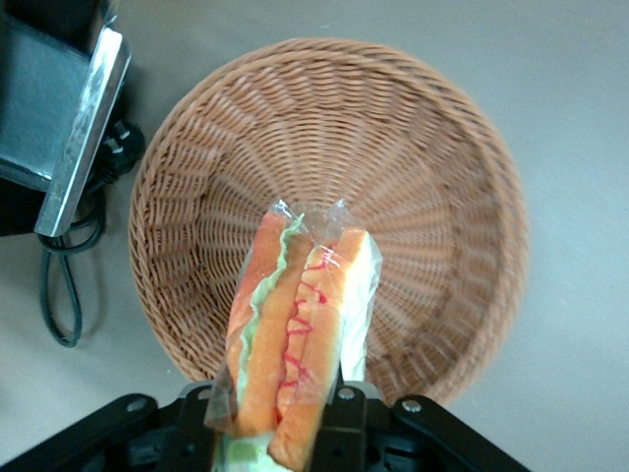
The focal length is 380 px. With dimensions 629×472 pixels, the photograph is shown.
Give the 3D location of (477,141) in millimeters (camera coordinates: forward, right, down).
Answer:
(243, 102, -64)

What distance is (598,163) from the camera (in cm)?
28.6

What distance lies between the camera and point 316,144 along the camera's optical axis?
30.2 cm

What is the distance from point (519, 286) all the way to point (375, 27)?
221 millimetres

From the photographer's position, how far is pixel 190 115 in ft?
0.904

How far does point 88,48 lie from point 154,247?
0.192 meters

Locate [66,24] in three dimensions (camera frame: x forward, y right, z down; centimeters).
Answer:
(30.8, -20.3, -17.6)

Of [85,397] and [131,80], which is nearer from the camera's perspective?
[131,80]

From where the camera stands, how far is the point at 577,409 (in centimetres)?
31.5

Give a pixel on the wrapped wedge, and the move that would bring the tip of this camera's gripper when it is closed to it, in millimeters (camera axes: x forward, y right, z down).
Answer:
(295, 333), offset (-39, 5, -22)

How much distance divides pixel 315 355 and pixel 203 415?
3.6 centimetres

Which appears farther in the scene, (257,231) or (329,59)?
(329,59)

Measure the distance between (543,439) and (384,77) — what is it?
1.058 feet

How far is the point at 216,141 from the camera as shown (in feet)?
1.003

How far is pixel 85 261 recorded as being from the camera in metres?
0.369

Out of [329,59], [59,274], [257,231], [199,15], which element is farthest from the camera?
[59,274]

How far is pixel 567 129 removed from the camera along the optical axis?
28.6cm

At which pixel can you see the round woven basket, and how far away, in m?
(432,197), 0.292 m

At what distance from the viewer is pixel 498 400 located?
32.4 centimetres
